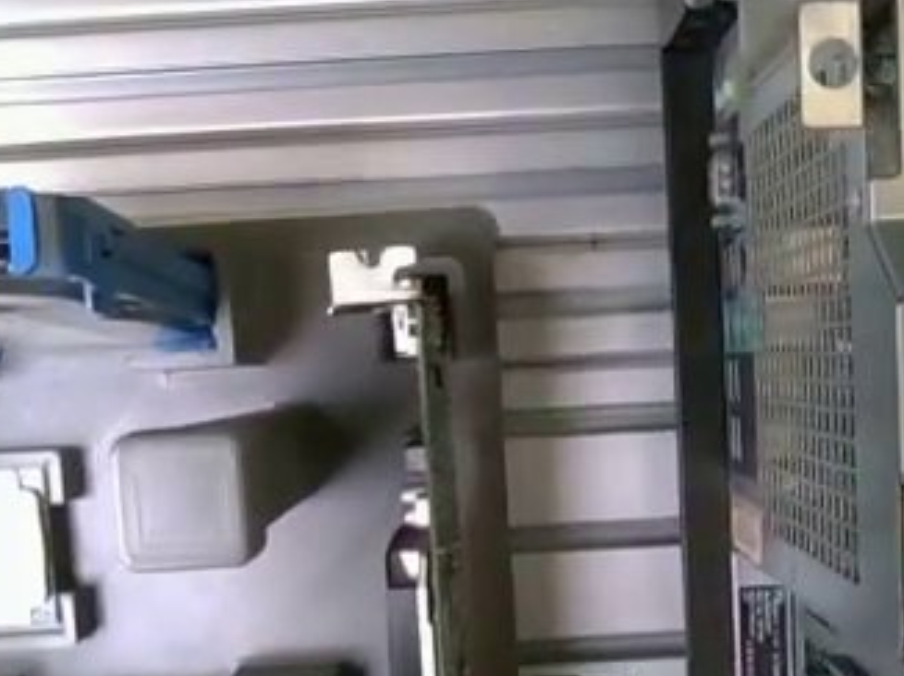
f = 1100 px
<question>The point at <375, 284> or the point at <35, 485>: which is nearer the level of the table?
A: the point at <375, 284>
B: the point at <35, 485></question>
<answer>B</answer>
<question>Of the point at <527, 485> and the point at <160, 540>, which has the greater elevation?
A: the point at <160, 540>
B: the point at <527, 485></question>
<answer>A</answer>
